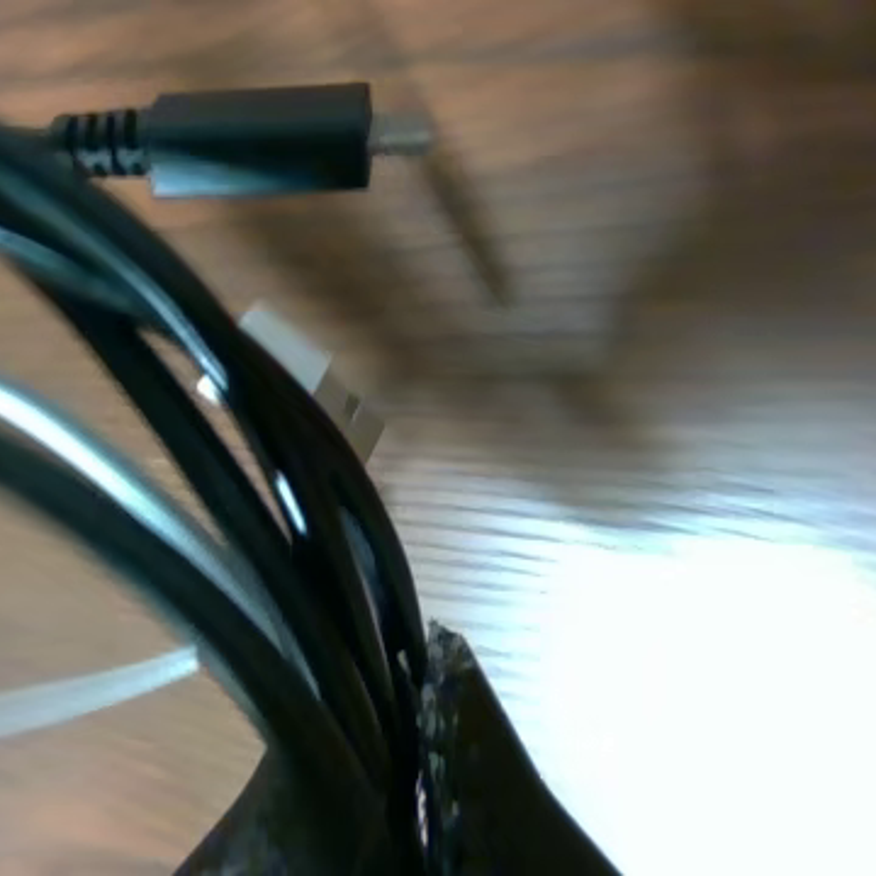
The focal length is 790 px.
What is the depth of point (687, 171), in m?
0.111
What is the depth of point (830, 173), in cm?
10.3
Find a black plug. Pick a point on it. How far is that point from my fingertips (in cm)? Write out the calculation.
Where the fingertips would meet: at (375, 724), depth ~ 9.5 cm
Black plug: at (251, 142), depth ~ 10.9 cm
Ahead = object depth - fingertip depth = 10.9 - 9.5 = 1.4 cm
Right of the fingertips ~ -1.7 cm
Down from the fingertips ~ -7.5 cm
Straight-line distance = sqrt(ahead**2 + right**2 + down**2) = sqrt(1.4**2 + (-1.7)**2 + (-7.5)**2) = 7.8 cm
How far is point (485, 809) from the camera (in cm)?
6.2
